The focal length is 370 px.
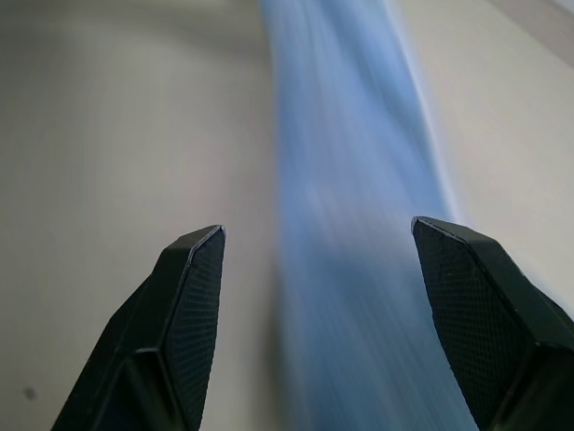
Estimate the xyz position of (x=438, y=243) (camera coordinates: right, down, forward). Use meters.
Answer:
(0.036, 0.007, 0.088)

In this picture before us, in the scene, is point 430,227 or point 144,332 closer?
point 144,332

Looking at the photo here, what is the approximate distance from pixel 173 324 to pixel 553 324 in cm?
6.3

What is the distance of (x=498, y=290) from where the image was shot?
65mm

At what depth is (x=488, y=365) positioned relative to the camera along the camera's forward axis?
67 millimetres

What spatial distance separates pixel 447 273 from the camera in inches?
3.26

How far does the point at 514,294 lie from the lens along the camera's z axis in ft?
0.211

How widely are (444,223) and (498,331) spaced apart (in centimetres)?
3.4

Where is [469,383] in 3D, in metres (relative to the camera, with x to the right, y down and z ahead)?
(0.037, 0.034, 0.074)

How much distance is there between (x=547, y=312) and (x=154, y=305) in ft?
0.221

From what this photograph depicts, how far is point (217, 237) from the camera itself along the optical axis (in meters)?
0.096

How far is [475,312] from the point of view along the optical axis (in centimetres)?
7.1

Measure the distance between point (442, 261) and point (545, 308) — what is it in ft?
0.084

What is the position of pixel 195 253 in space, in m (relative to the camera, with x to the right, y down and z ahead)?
(-0.019, 0.008, 0.077)

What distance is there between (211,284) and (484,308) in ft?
0.189

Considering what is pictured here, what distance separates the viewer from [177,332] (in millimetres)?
65

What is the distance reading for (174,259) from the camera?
0.074m

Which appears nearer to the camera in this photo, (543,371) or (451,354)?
(543,371)

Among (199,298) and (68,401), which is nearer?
(68,401)

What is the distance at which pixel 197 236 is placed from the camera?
90 mm
